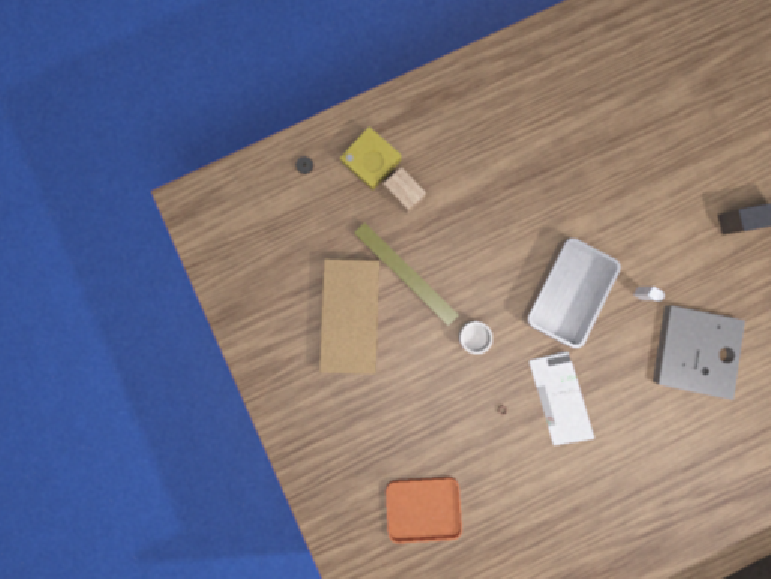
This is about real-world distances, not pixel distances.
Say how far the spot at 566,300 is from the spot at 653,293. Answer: Around 5.7 inches.
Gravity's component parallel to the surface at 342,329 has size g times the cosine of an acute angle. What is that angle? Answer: Around 90°.
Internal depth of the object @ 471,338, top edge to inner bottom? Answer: Around 1.2 inches.
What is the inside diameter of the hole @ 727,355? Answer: Around 1.2 inches.
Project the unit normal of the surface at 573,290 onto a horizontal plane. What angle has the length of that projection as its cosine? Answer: Around 90°.
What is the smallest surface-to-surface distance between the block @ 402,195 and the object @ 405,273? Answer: Around 2.7 inches.
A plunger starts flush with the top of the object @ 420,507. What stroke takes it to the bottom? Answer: Around 0.5 inches.
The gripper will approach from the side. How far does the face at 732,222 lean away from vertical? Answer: Around 0°.
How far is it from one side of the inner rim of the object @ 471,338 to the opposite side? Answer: Around 2.0 inches.
